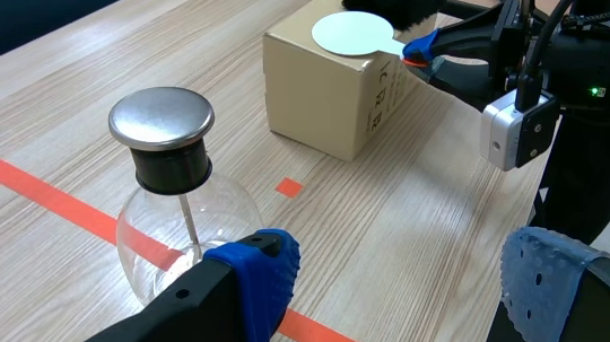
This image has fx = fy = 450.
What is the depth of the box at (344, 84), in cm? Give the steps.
Physical size ≈ 13.4 cm
Edge pixels: (296, 11), (376, 132)
Size in the image = √((376 - 296)² + (132 - 11)²) = 145 px
Distance from the camera = focal length × physical size / size in the image = 450 × 13.4 / 145 = 41.6 cm
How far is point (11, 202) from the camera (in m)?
0.37
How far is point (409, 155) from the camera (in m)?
0.45
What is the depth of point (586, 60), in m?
0.29
